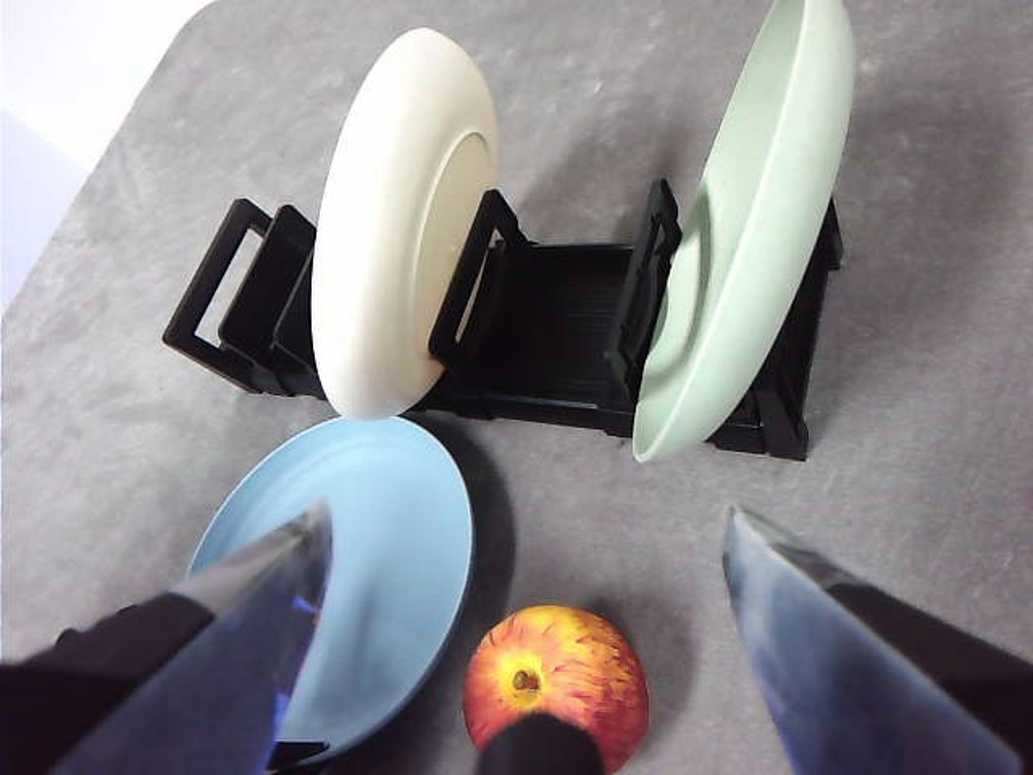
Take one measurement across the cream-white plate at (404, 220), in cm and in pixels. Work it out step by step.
Actual size ≈ 18.0 cm
Edges: (346, 416), (449, 39)
Size in pixels = √((449 - 346)² + (416 - 39)²) = 391 px
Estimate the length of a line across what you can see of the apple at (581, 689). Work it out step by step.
Actual size ≈ 7.4 cm
Edges: (469, 668), (650, 702)
Size in pixels = √((650 - 469)² + (702 - 668)²) = 184 px
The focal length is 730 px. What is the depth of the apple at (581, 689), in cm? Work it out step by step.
Distance from the camera = focal length · actual size / size in pixels = 730 · 7.4 / 184 = 29.4 cm
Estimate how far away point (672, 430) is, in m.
0.247
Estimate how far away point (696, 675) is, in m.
0.318
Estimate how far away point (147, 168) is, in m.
0.786
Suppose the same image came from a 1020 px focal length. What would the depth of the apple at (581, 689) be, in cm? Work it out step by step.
Distance from the camera = focal length · actual size / size in pixels = 1020 · 7.4 / 184 = 41.0 cm
